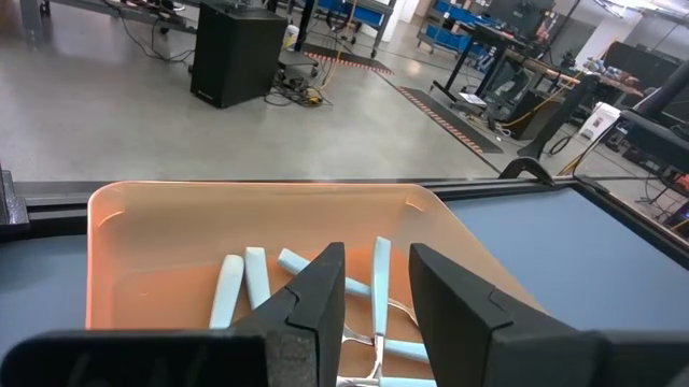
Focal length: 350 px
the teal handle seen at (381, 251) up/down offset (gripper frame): Down 9 cm.
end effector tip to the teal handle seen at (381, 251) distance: 19 cm.
